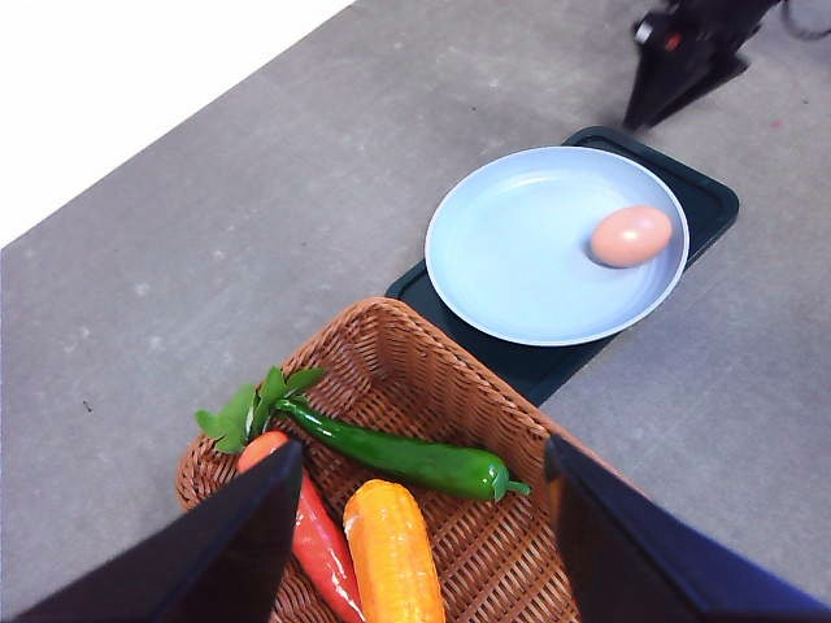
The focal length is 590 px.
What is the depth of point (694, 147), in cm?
53.0
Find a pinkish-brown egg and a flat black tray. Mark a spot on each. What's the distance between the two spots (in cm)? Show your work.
Pinkish-brown egg: at (632, 235), depth ~ 45.6 cm
Flat black tray: at (701, 209), depth ~ 48.9 cm
Offset in the image plane ~ 7.2 cm
Depth offset = 48.9 - 45.6 = 3.3 cm
Straight-line distance = sqrt(offset in the image plane**2 + depth offset**2) = sqrt(7.2**2 + 3.3**2) = 7.9 cm
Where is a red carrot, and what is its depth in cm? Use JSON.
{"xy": [313, 534], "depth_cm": 36.7}
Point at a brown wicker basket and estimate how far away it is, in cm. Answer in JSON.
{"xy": [390, 377], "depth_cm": 45.6}
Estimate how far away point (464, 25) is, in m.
0.71
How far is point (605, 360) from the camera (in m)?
0.44
